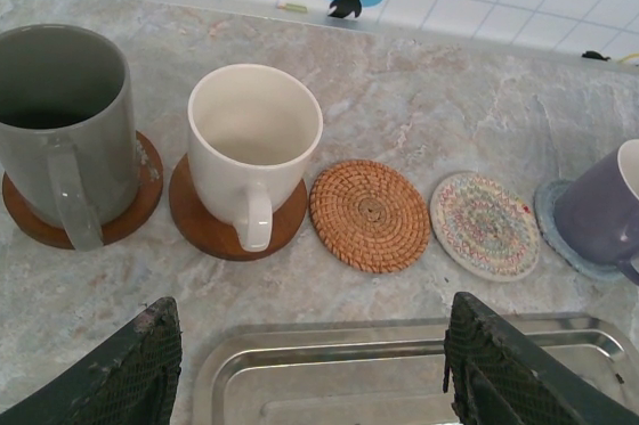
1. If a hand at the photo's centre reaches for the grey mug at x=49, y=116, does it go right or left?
left
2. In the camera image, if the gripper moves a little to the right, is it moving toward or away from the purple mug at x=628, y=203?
toward
